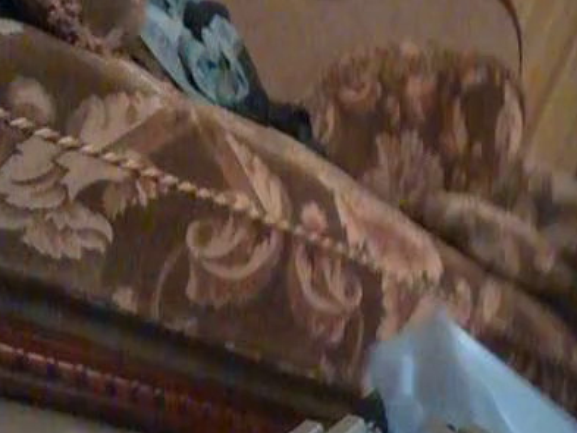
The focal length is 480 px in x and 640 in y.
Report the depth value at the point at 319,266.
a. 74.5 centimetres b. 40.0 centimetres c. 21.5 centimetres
a
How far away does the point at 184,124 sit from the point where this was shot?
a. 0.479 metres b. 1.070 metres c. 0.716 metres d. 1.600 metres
c
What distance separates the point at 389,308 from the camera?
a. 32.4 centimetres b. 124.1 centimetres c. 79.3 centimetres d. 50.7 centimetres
c
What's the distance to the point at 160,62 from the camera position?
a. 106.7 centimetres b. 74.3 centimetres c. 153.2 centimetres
a
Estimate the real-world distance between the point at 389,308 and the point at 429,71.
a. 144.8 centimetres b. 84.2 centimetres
b
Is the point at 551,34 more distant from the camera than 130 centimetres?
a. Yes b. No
a
